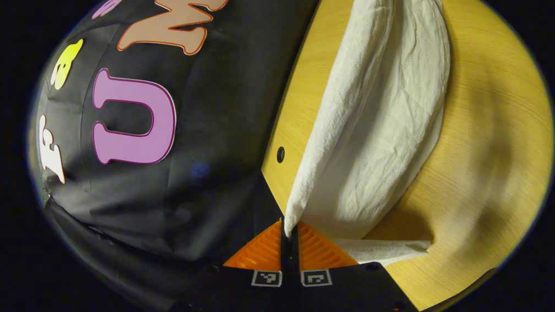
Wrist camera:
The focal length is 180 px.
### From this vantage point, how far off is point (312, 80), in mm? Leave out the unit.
432

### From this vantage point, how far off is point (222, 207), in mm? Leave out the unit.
605

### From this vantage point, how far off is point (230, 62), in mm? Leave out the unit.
441

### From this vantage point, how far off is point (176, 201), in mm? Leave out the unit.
518

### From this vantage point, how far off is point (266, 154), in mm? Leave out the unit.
629

